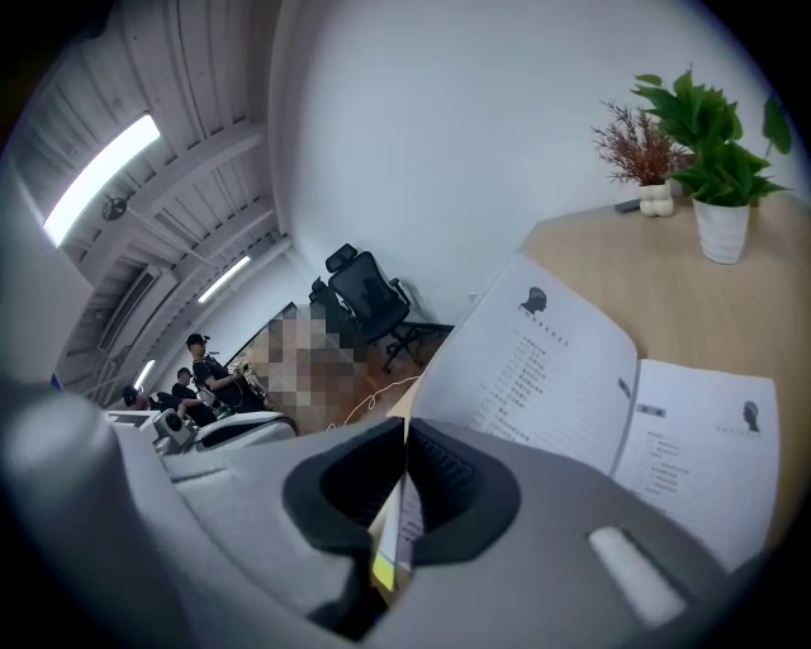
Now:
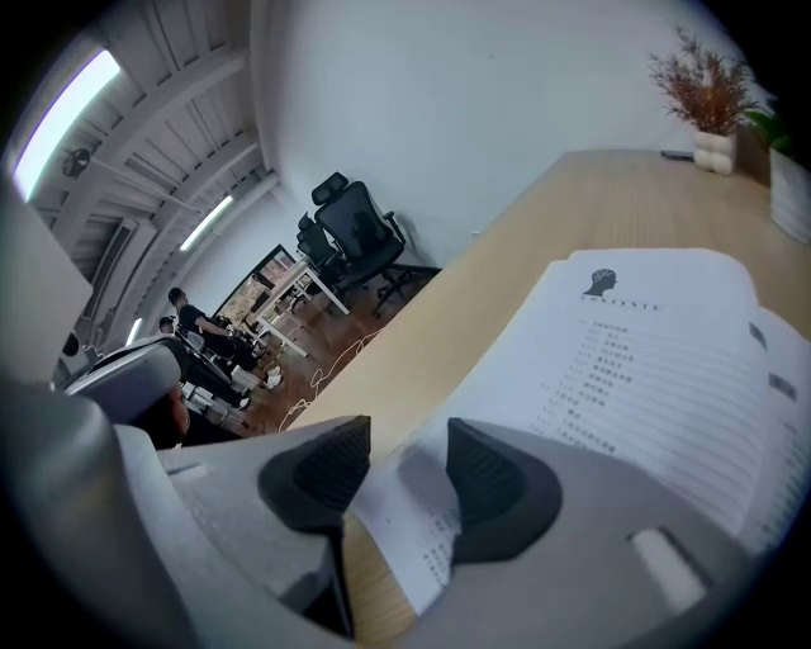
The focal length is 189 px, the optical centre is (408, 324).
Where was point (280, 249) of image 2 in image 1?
[292, 306]
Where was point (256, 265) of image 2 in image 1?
[269, 320]
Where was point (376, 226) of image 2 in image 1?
[384, 290]
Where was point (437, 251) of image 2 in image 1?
[439, 309]
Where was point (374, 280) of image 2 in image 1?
[383, 339]
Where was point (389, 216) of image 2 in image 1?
[395, 282]
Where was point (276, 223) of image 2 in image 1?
[289, 283]
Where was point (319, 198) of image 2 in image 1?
[333, 266]
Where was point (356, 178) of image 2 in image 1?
[364, 248]
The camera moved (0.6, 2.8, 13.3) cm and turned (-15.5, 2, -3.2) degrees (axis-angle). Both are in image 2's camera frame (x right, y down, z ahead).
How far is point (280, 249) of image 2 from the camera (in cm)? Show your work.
Match in image 1: (292, 306)
Lens distortion: too large to triangulate
Estimated depth ≈ 374.7 cm
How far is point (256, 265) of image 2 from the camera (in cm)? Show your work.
Match in image 1: (269, 320)
Lens distortion: too large to triangulate
Estimated depth ≈ 354.6 cm
